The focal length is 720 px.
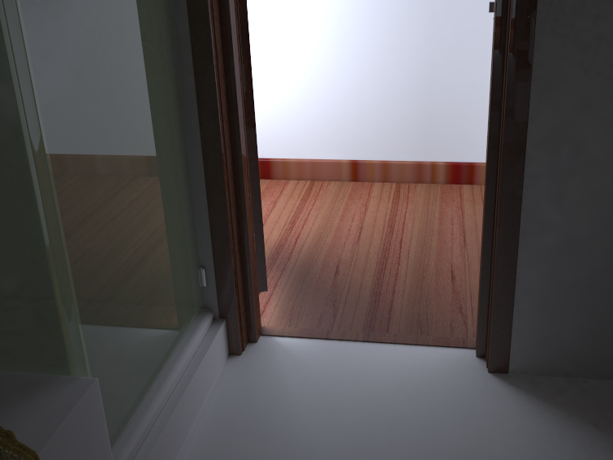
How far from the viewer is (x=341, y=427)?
192 centimetres

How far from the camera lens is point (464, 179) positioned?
3.50 metres

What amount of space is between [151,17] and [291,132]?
1.90 metres

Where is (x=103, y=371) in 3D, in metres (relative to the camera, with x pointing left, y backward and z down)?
(0.43, -1.55, 0.30)

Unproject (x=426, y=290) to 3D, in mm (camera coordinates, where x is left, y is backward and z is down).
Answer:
(-429, -2567, 216)

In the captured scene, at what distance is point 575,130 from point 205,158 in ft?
3.21

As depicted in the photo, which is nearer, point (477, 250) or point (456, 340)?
point (456, 340)

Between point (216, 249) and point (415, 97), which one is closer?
point (216, 249)

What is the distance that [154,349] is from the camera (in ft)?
5.99

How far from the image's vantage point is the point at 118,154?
158cm

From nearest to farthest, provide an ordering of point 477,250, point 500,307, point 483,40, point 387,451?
point 387,451
point 500,307
point 477,250
point 483,40

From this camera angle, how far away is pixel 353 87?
3448mm

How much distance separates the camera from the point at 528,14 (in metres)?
1.69

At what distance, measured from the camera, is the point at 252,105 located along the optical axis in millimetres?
2096

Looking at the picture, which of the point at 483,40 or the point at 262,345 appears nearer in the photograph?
the point at 262,345

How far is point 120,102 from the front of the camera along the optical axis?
1.58 metres

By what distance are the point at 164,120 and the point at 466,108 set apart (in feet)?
6.38

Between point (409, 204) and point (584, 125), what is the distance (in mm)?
1563

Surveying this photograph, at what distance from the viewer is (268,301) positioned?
8.36 ft

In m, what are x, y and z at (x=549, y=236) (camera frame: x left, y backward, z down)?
(-0.65, -1.91, 0.02)

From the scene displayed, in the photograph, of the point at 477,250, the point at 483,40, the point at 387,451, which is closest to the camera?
the point at 387,451

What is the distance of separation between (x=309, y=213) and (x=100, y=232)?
5.96 ft

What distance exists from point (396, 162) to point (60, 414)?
2496mm
